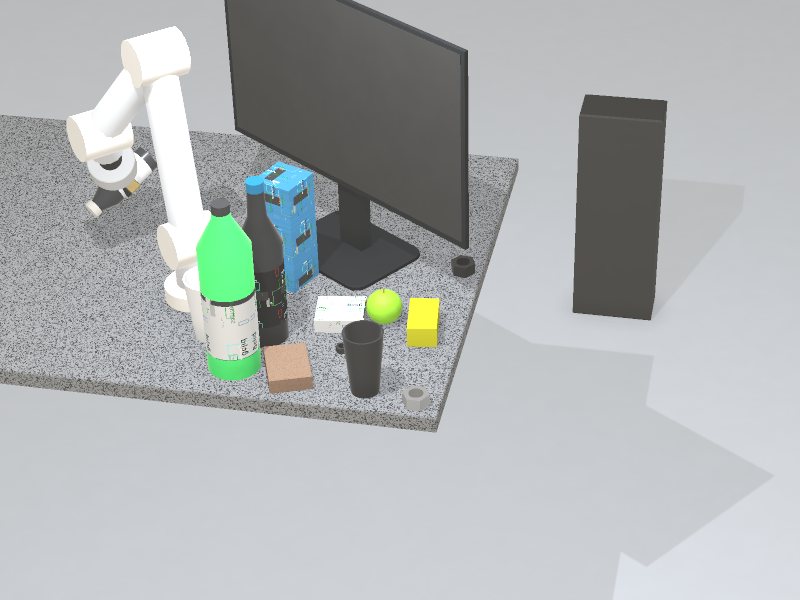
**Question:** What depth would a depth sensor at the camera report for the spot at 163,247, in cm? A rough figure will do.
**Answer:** 319

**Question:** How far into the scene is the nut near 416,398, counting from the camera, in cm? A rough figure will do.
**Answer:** 297

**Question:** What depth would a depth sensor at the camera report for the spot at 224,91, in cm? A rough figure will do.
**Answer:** 580

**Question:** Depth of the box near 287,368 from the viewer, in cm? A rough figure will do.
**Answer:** 304

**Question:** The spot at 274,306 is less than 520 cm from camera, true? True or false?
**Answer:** true

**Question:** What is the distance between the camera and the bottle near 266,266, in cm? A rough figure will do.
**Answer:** 304

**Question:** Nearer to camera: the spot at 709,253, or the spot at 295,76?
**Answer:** spot at 295,76

